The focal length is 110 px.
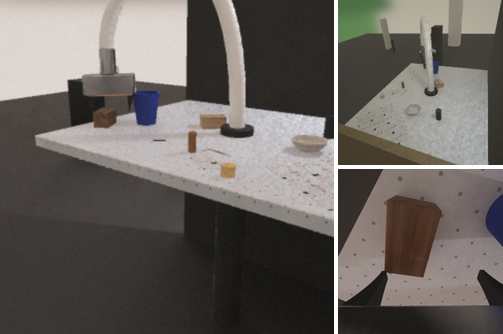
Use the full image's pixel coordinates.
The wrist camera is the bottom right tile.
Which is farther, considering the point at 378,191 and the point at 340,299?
the point at 340,299

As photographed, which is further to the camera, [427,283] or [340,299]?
[340,299]

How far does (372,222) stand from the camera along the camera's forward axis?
139 millimetres

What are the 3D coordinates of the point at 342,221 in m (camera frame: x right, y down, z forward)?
(-0.523, -0.202, 0.754)

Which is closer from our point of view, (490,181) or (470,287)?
(490,181)

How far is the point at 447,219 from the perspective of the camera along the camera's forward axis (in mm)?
138

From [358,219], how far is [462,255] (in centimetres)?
14.7

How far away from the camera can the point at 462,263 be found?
0.569 ft

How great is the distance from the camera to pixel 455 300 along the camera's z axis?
8.73 inches

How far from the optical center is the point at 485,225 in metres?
0.142

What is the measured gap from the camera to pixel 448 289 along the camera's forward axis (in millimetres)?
205

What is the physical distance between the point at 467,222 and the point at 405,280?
0.131 m

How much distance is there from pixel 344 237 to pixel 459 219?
0.910m

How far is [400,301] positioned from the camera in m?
0.220

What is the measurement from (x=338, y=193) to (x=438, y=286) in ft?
2.650

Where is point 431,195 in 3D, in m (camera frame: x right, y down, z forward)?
(0.012, -0.062, 0.124)

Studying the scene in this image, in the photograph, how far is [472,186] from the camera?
120 mm

